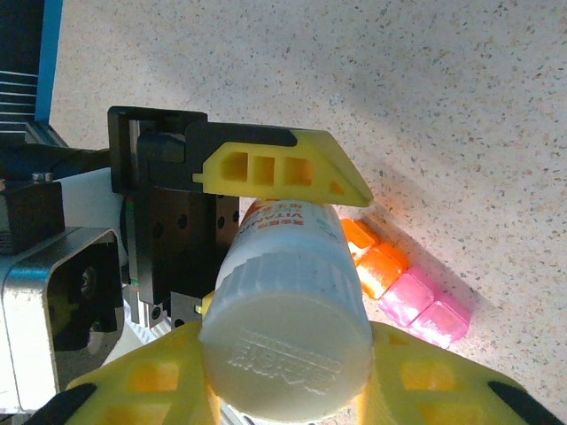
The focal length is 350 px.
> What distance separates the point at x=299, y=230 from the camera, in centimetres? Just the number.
10.0
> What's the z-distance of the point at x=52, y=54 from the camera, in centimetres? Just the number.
56.3
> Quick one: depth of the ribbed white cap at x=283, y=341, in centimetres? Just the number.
7.7
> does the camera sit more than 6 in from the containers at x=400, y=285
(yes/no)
yes
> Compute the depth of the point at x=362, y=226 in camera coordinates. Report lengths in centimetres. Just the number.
28.2
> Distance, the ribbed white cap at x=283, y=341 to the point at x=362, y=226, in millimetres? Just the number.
216
